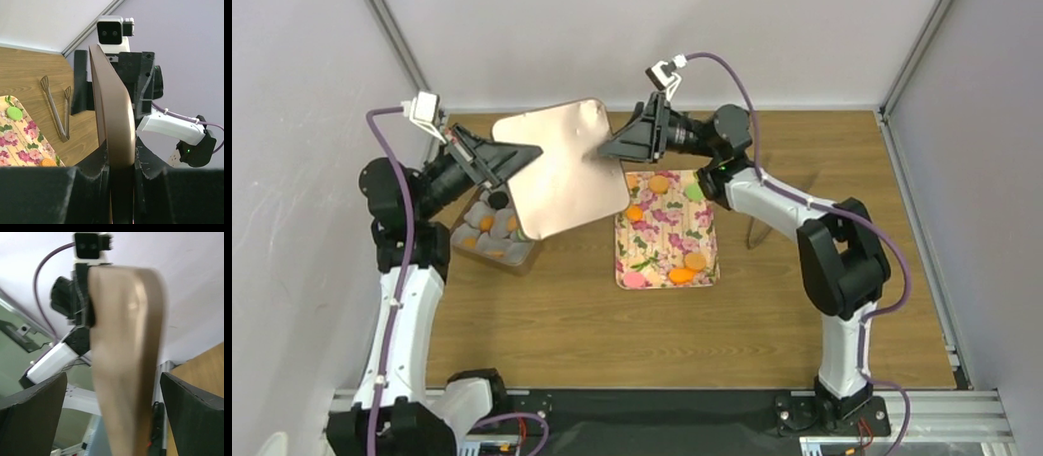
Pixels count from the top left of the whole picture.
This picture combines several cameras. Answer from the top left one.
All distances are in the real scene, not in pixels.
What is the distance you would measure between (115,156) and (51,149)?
0.532m

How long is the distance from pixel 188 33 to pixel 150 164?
34.83 inches

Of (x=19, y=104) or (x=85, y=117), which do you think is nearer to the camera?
(x=19, y=104)

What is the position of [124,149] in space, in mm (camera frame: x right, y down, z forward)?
(5, 17, 83)

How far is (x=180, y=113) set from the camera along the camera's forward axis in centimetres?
89.2

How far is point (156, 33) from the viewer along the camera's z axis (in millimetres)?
858

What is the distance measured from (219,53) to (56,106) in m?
0.733

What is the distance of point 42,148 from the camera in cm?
56.1

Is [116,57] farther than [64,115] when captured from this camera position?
No

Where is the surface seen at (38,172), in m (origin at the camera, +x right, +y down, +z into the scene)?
(-0.014, 0.011, 0.035)

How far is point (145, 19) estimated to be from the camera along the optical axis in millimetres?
862

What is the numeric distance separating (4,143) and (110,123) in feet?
1.603

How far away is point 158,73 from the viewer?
1.209 ft

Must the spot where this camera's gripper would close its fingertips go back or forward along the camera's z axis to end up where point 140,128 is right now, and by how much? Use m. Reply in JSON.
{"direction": "forward", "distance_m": 0.294}

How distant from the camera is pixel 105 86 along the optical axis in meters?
0.094

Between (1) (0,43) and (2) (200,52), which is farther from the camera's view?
(2) (200,52)

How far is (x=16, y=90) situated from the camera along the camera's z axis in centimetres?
61.2

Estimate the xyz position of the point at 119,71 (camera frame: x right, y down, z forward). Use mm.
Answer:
(12, -68, 305)

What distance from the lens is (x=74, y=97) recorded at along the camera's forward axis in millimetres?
267

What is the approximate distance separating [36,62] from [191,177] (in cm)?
84.5

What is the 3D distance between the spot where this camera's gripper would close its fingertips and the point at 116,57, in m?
0.201

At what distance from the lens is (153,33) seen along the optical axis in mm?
863

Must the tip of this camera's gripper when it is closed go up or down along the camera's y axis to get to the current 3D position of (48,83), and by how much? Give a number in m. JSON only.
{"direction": "up", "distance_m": 0.128}

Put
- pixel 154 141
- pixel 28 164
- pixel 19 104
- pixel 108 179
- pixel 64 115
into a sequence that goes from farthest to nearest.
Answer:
pixel 154 141, pixel 64 115, pixel 19 104, pixel 28 164, pixel 108 179

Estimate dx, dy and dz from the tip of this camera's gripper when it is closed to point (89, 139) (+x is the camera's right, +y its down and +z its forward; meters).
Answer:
(-0.104, 0.097, 0.618)

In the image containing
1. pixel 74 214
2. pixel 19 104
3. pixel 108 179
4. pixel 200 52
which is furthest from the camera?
pixel 200 52
